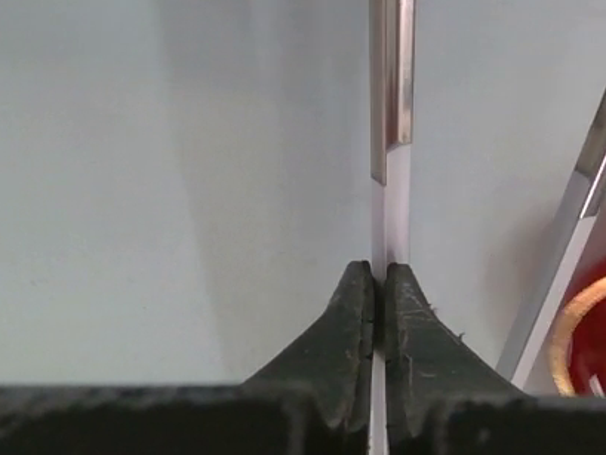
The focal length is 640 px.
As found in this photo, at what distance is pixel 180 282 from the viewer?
0.733 feet

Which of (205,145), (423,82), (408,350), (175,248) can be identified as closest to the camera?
(408,350)

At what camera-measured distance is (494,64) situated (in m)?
0.168

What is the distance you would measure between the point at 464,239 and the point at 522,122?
0.137ft

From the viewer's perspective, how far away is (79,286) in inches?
9.11

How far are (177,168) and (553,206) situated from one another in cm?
11.6

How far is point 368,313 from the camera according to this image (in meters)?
0.109

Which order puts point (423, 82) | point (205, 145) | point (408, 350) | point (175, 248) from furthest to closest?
point (175, 248) > point (205, 145) > point (423, 82) > point (408, 350)

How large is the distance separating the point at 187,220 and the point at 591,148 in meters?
0.127

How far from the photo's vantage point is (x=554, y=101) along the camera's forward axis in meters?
0.170

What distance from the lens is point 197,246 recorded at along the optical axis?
0.215 meters

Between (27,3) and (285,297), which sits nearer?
(27,3)

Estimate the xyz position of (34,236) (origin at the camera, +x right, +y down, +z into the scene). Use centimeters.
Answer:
(-8.7, 0.3, 22.4)

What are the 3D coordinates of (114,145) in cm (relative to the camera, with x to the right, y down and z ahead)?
(-5.6, -2.5, 20.2)

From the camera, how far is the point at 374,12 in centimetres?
16.7

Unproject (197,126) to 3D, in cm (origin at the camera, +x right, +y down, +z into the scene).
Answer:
(-3.0, -3.0, 19.4)

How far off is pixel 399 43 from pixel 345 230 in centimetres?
6.2

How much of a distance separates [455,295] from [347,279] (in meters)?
0.089

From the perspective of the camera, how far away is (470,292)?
20.6cm

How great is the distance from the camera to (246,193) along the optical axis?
0.202 meters

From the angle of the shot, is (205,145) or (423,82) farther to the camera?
(205,145)

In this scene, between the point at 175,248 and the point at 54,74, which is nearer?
the point at 54,74

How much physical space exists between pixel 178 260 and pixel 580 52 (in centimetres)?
14.1
